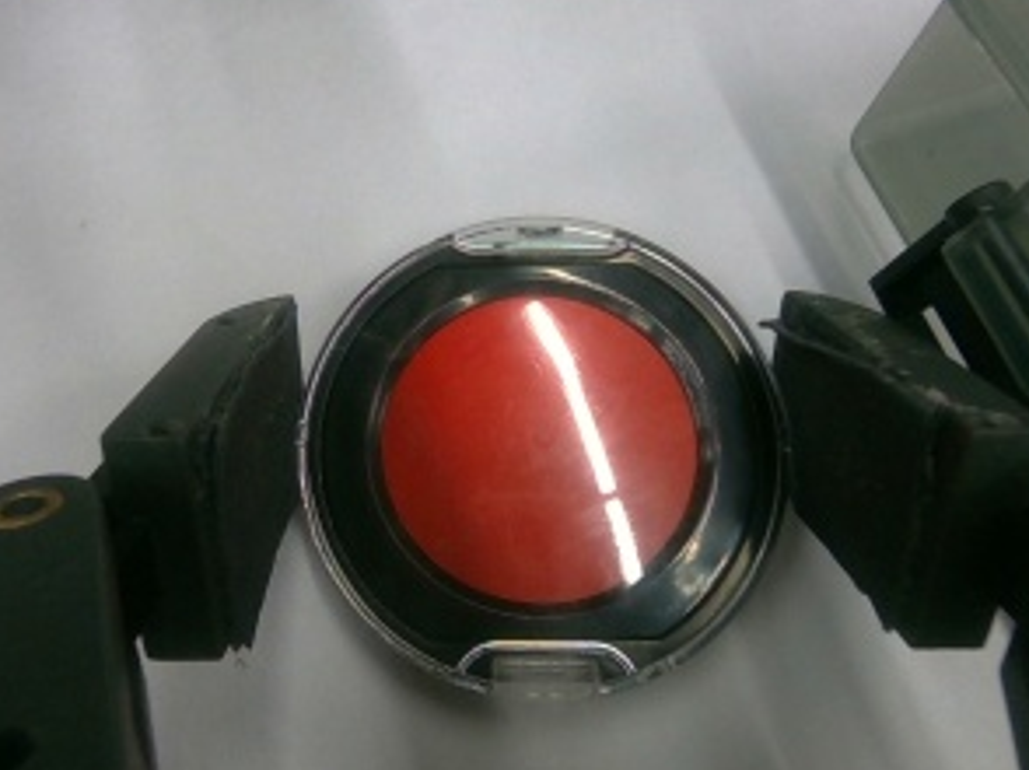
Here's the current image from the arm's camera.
Query: With the gripper opened to 100 millimeters, will the red disc fit between the fingers? True or false?
Result: true
Query: Estimate the camera's range to the red disc. Answer in mm.
Result: 94 millimeters
